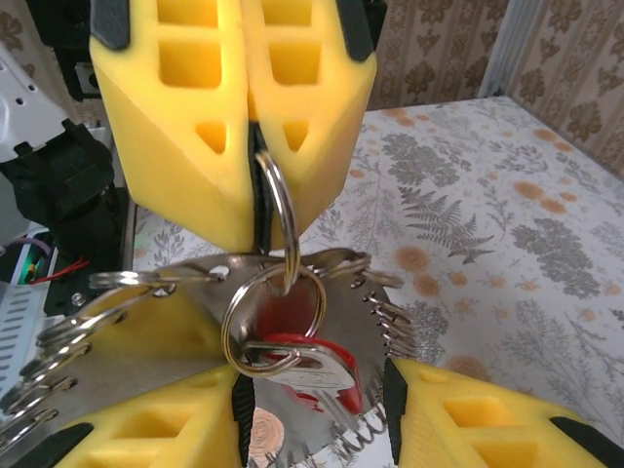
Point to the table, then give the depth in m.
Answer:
[507,185], 0.560 m

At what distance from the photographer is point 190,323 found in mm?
84

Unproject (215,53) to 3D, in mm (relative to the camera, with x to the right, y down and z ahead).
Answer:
(-18, -33, 68)

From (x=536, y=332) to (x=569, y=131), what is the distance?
1.593 feet

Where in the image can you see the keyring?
(281, 200)

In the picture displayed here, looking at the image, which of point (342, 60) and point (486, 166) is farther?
point (486, 166)

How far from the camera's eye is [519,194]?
546 millimetres

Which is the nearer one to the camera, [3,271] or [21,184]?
[21,184]

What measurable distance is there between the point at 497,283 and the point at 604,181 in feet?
0.994

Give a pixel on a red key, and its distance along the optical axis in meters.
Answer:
(320, 374), 0.095 meters

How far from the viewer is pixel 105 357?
0.083 meters

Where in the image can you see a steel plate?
[365,312]

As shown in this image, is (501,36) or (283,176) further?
(501,36)

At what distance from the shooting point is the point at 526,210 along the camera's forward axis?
0.522 m

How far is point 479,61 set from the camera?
31.30 inches

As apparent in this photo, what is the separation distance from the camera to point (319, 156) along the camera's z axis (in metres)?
0.066

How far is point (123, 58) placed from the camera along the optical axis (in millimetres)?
62

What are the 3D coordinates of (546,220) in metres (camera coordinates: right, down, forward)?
(0.312, -0.017, 0.508)

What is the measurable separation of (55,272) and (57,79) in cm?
36.7

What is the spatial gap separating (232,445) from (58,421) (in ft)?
0.146

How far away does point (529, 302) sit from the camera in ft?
1.357
